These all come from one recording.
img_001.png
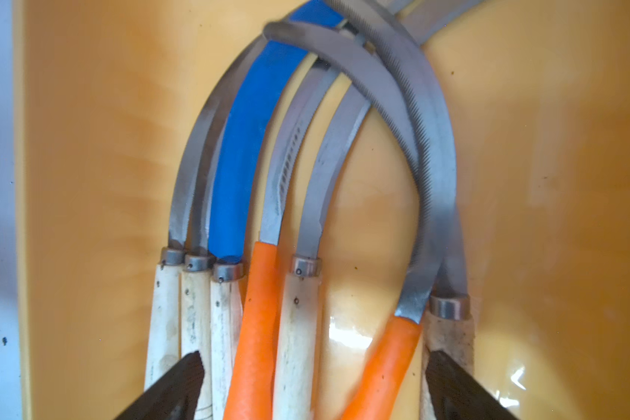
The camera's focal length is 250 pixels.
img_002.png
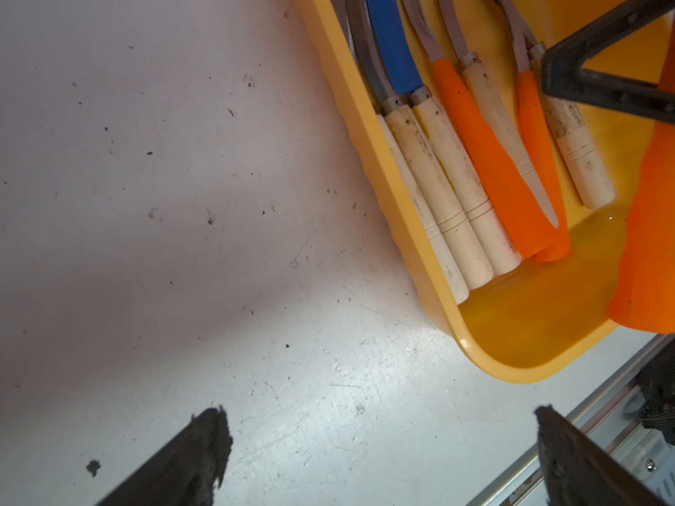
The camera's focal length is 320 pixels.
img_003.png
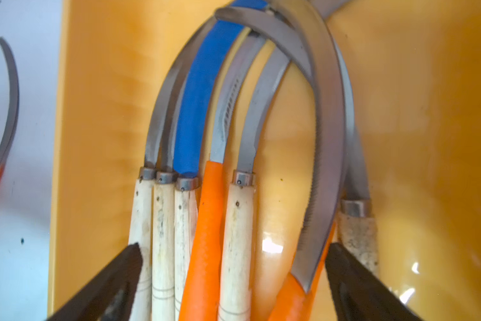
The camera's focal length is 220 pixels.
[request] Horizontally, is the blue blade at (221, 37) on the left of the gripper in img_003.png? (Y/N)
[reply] Y
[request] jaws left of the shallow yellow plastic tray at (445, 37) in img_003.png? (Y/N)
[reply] Y
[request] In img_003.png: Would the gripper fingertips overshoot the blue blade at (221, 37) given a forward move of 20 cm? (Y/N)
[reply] Y
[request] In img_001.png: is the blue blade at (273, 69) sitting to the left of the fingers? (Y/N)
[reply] Y
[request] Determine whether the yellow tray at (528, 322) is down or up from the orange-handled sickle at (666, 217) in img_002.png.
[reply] down
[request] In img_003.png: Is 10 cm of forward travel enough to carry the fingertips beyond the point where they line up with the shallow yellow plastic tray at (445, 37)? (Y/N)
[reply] Y
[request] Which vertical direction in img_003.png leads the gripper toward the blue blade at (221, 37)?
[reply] up
